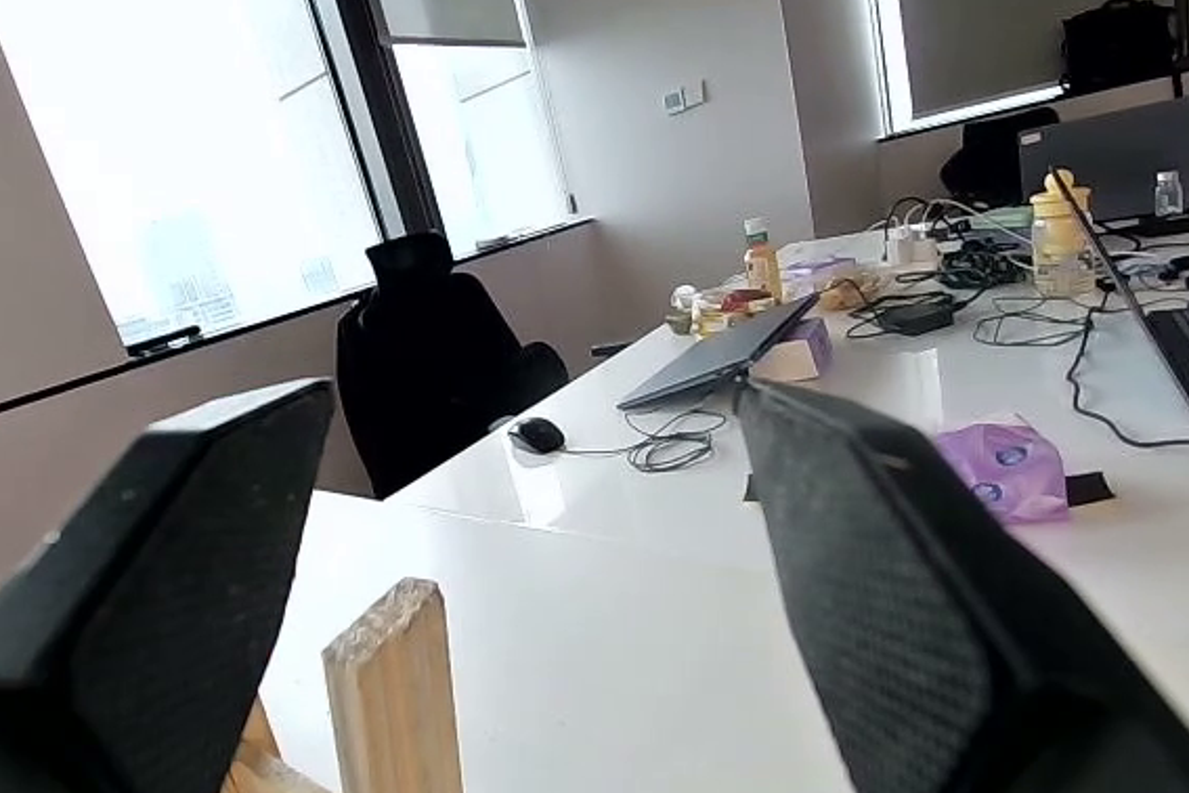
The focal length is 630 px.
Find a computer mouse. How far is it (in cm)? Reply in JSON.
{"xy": [533, 435], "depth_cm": 89.8}
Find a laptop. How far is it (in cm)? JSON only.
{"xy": [728, 355], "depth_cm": 90.9}
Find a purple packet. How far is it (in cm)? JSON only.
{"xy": [1003, 462], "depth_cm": 49.5}
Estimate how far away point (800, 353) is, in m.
0.892
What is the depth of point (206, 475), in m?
0.070
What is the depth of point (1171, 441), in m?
0.549
